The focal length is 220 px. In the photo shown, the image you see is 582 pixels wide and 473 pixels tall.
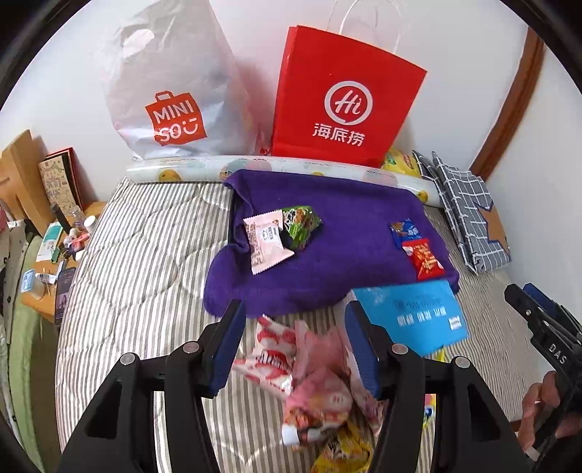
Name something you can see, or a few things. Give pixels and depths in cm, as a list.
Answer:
- bed (146, 233): 27.1 cm
- purple cloth (338, 233): 33.4 cm

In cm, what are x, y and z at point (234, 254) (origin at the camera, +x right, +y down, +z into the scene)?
(-6.7, 0.7, 24.0)

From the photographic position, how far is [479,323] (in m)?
0.286

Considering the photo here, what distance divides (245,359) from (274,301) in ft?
0.216

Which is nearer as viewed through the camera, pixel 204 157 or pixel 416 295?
pixel 416 295

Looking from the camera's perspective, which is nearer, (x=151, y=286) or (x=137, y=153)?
(x=151, y=286)

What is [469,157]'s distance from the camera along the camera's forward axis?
543 millimetres

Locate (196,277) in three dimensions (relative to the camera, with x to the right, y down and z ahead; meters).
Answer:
(-0.119, 0.036, 0.252)

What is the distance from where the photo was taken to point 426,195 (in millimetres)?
426

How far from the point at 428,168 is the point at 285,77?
0.401m

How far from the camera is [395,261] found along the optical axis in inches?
12.67

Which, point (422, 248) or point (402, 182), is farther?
point (402, 182)

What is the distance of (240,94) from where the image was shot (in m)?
0.290

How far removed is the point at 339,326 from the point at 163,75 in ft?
1.303

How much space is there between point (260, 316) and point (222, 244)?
0.370ft

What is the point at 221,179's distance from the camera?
0.343 metres

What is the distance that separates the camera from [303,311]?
0.806ft

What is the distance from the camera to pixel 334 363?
177mm
